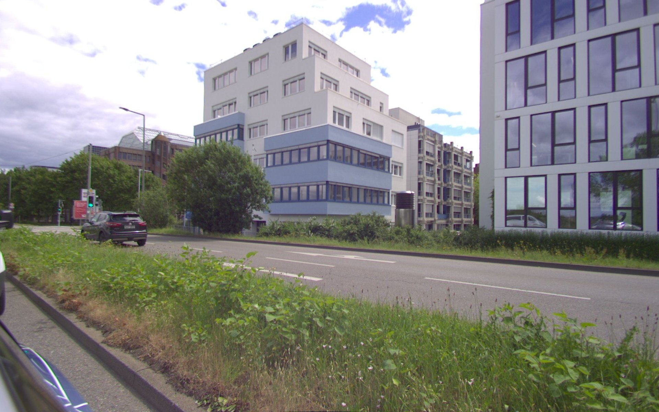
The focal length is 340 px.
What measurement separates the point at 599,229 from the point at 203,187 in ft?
73.4

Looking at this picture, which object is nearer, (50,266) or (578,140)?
(50,266)

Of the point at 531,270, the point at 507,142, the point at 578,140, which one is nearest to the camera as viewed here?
the point at 531,270

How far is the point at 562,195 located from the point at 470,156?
205ft

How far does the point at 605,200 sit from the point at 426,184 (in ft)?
137

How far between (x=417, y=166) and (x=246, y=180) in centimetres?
4287

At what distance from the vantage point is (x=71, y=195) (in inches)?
2569

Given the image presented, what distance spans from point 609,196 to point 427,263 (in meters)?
14.3

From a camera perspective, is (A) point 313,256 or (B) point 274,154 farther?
(B) point 274,154

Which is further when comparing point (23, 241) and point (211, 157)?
point (211, 157)

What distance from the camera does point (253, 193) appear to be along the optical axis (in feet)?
68.0

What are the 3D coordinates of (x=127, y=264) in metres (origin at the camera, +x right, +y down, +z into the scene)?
(-3.74, 1.09, 6.50)

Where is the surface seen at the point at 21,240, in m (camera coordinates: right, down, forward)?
(-9.53, 1.10, 10.78)

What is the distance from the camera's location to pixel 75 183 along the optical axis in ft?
218

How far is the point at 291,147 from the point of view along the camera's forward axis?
112 ft

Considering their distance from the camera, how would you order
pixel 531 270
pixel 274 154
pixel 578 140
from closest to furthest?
pixel 531 270, pixel 578 140, pixel 274 154

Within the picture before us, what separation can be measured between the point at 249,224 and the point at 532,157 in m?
17.5

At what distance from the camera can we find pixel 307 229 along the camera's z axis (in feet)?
78.7

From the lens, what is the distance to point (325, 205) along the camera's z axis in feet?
101

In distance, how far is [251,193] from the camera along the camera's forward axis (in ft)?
67.9

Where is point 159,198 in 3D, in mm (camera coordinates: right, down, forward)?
(-13237, -469, 27404)

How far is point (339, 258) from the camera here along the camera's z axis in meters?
11.3

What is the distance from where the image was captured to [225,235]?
21811 mm
